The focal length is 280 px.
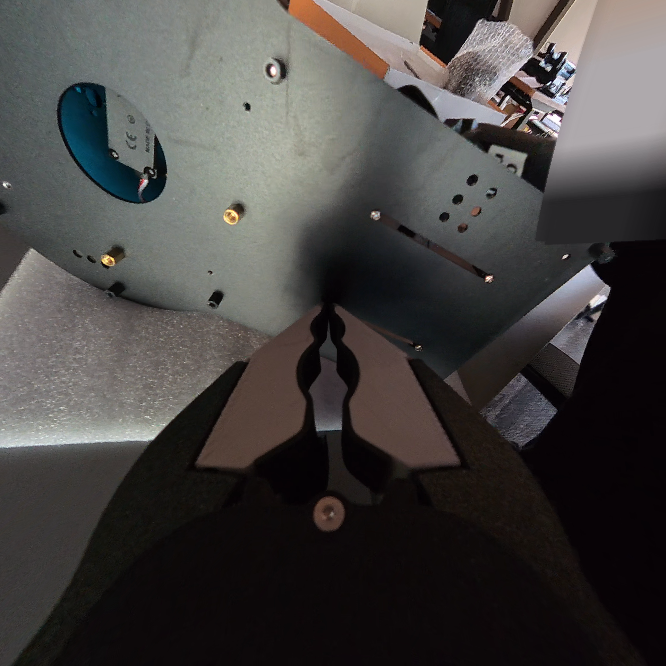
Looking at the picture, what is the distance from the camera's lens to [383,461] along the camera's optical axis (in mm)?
67

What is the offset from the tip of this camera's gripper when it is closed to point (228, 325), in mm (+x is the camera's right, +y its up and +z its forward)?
(-65, -10, 21)

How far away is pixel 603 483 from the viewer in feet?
0.72

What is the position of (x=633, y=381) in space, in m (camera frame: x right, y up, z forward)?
(0.233, -0.037, 0.216)

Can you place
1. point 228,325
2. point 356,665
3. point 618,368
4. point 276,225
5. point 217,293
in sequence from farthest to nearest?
point 618,368 → point 228,325 → point 217,293 → point 276,225 → point 356,665

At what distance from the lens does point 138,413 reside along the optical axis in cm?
13.7

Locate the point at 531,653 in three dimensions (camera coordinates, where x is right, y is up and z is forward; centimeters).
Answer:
(2.7, -4.3, 3.8)

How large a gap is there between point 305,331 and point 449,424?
0.06m

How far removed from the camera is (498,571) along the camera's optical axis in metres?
0.04

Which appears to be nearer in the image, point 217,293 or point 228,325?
point 217,293

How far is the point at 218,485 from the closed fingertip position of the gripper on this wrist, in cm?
10.7

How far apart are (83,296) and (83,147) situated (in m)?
0.08

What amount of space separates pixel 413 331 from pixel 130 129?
15.8cm

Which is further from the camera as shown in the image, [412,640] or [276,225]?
[276,225]

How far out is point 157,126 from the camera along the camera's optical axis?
0.329 ft

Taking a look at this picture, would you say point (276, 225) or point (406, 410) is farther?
point (276, 225)

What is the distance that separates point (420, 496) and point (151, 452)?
62mm

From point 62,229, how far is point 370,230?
145mm

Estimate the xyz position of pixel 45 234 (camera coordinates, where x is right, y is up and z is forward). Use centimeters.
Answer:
(-14.0, 4.8, 13.6)

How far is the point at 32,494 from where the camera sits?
112 mm

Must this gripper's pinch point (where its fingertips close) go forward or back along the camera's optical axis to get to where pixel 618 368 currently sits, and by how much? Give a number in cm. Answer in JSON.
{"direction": "forward", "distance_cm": 7.6}

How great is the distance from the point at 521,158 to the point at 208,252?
0.20 m

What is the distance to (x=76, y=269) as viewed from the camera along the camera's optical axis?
0.15 metres

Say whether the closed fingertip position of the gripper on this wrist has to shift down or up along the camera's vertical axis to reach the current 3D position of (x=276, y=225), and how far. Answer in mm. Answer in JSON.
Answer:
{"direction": "up", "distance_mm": 32}

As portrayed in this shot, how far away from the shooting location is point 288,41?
3.26 inches

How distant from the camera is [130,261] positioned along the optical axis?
5.56 inches

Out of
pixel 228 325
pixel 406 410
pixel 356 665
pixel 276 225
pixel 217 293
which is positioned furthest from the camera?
pixel 228 325
